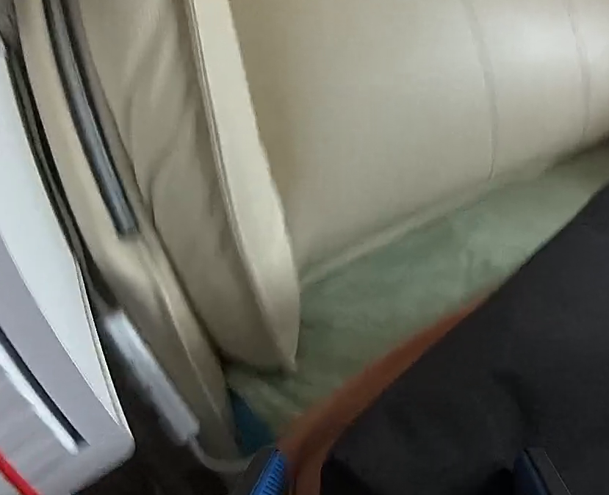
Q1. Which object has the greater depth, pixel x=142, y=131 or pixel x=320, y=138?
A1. pixel x=320, y=138

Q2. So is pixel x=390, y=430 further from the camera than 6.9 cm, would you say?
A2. yes

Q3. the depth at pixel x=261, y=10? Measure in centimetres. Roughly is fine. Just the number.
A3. 31

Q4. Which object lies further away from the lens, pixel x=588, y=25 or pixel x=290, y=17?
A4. pixel x=588, y=25

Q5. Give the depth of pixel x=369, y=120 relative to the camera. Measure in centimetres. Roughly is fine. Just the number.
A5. 39

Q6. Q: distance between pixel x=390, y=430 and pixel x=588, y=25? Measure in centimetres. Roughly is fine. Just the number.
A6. 69

